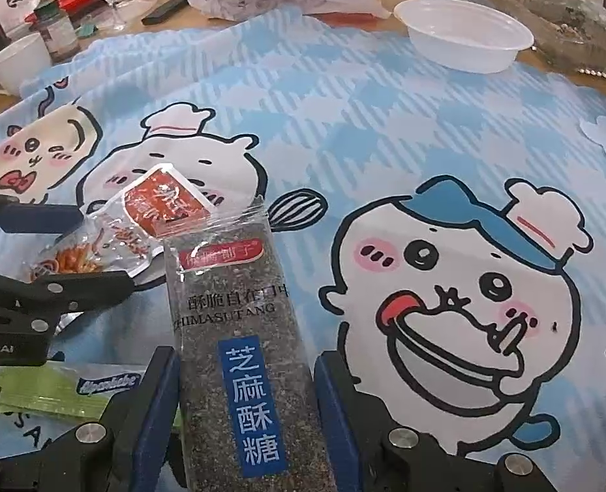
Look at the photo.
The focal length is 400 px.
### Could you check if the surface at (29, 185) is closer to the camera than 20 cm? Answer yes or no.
No.

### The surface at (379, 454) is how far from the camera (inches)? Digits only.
2.9

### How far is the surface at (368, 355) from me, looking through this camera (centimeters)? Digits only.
17.1

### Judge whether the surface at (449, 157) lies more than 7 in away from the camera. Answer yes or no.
Yes.

